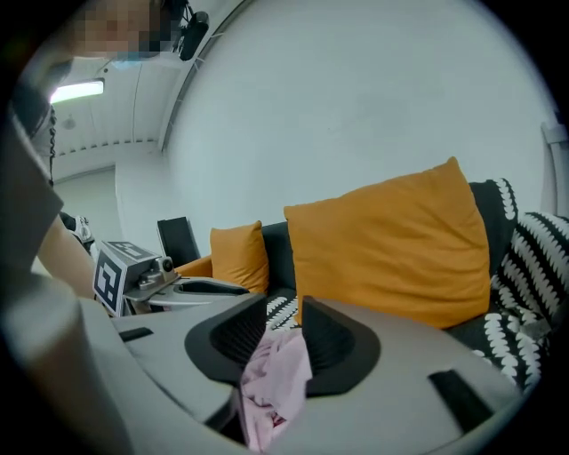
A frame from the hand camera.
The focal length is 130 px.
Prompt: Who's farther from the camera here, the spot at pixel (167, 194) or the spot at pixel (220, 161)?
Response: In terms of distance to the camera, between the spot at pixel (167, 194) and the spot at pixel (220, 161) the larger belongs to the spot at pixel (167, 194).

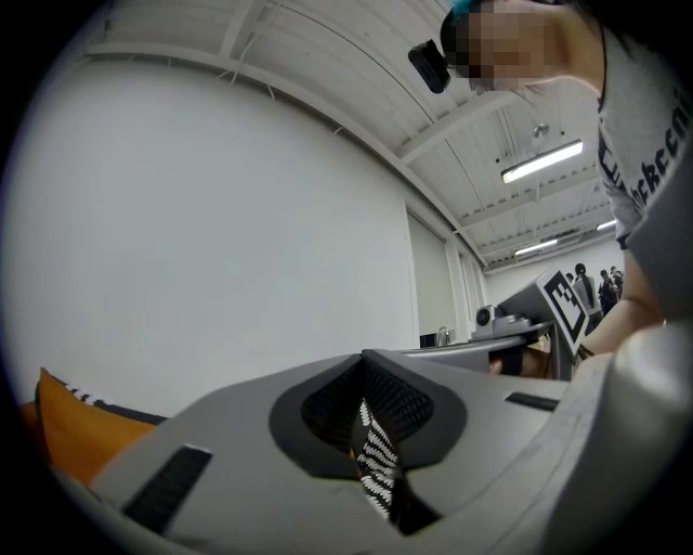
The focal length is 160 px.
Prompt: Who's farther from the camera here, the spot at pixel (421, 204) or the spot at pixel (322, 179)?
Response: In terms of distance to the camera, between the spot at pixel (421, 204) and the spot at pixel (322, 179) the larger belongs to the spot at pixel (421, 204).

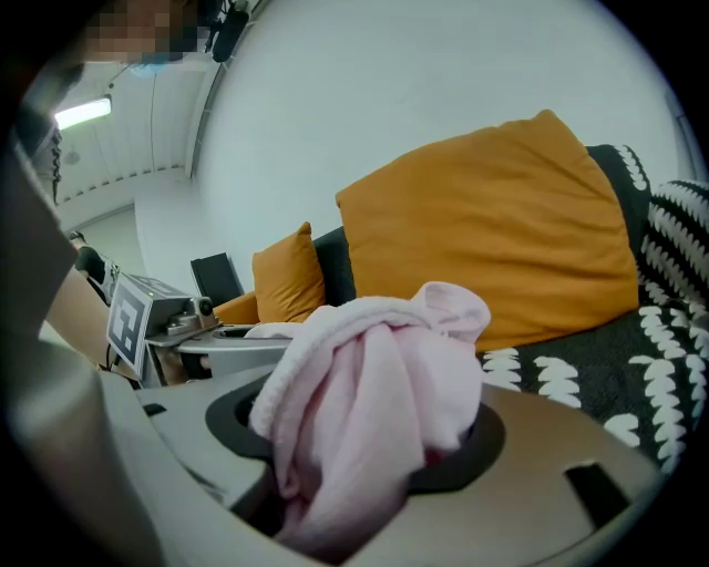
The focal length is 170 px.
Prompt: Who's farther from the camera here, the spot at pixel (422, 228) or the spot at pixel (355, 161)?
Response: In terms of distance to the camera, between the spot at pixel (422, 228) and the spot at pixel (355, 161) the larger belongs to the spot at pixel (355, 161).

